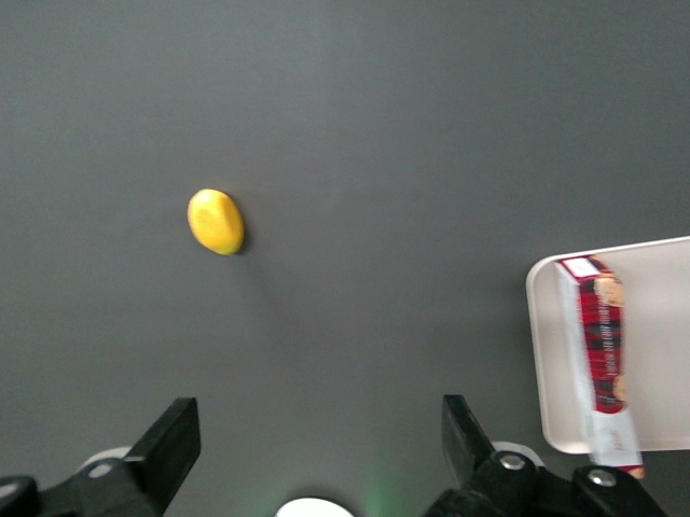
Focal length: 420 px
Point to the pale tray, then give the depth in inches. <657, 334>, 18.7 inches
Quick one: depth of the spot at pixel <401, 269>? Reply in plain English. Close to 20.2 inches.
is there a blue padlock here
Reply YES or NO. NO
Give a pixel on the fruit, and its distance along the optical axis in inches. <217, 220>, 20.2 inches
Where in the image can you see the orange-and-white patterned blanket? I can't tell, because I don't see any orange-and-white patterned blanket.
i need the depth for the spot at pixel <263, 137>
Reply in plain English. It's about 19.8 inches away.
